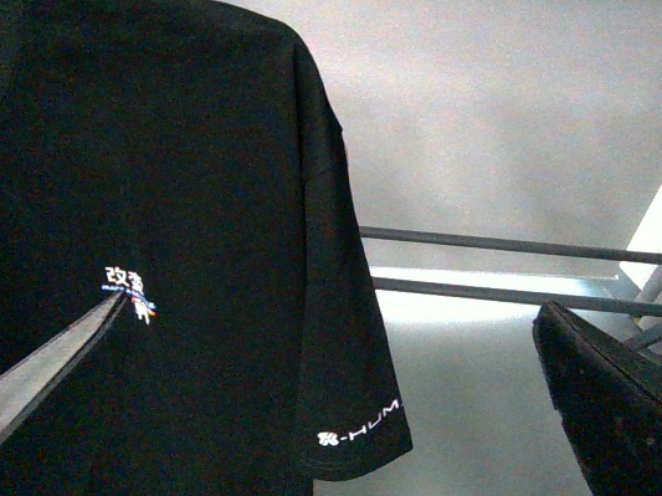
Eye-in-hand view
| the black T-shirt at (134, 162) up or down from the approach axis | down |
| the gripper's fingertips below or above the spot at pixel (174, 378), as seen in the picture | above |
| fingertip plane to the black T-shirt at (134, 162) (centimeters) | 17.4 |
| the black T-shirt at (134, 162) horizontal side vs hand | left |
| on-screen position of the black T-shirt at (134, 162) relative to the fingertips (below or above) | above |
